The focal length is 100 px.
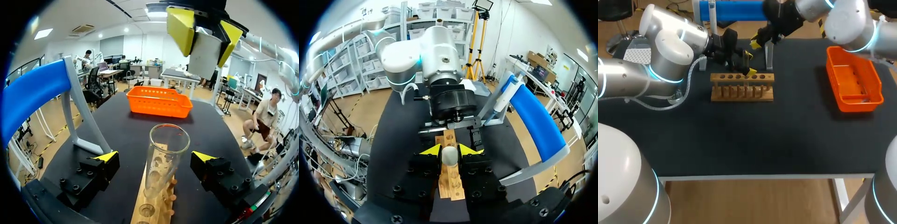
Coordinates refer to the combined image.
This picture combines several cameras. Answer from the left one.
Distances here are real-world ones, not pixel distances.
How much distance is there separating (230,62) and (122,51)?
6118mm

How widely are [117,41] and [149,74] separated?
10.450ft

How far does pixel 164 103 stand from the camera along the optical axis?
0.403 metres

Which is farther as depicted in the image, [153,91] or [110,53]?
[110,53]

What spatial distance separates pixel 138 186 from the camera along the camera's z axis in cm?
18.7

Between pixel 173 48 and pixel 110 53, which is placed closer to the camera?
pixel 173 48

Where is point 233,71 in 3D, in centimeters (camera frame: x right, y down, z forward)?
(448.0, -253.0, 384.7)

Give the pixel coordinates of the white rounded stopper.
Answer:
(204, 54)

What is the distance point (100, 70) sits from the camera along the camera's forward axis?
66.66 inches

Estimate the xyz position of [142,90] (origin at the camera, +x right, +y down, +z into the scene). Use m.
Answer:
(-0.063, -0.144, 0.525)

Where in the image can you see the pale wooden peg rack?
(150, 213)

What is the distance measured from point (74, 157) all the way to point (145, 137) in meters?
0.253

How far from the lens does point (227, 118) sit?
6.539ft

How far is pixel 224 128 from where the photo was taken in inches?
15.59

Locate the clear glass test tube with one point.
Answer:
(164,152)

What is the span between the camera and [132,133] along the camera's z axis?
34.0 centimetres

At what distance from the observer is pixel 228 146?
299mm

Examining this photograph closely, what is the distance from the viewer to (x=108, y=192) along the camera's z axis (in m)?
0.162

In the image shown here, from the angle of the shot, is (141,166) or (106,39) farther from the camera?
(106,39)

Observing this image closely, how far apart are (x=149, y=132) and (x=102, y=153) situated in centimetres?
18.0
